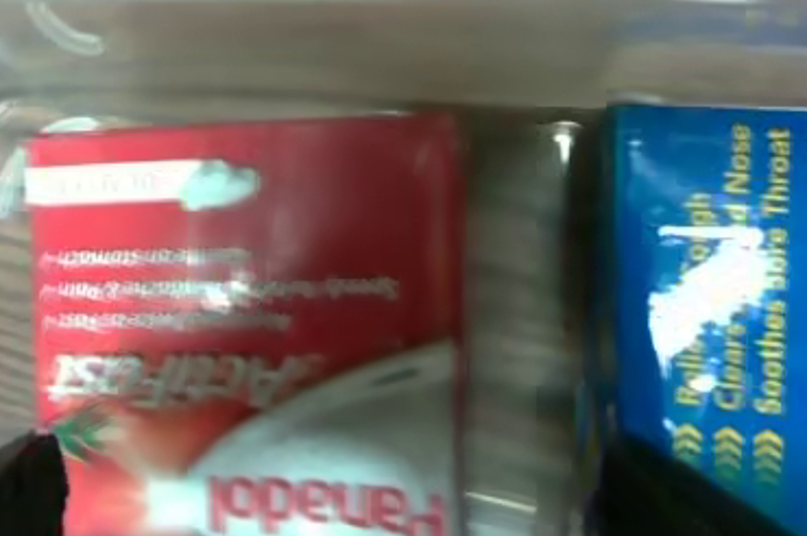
Query: What distance along the pointing axis separates the jaws from the container at pixel [282, 5]?
A: 74.0 centimetres
B: 16.3 centimetres
C: 34.7 centimetres
D: 7.7 centimetres
Result: D
Query: Where do I need to move, side to side and up and down, to be pointing at the container at pixel [282, 5]?
A: left 0.8 centimetres, down 5.1 centimetres
B: left 0.8 centimetres, up 5.1 centimetres
Result: B
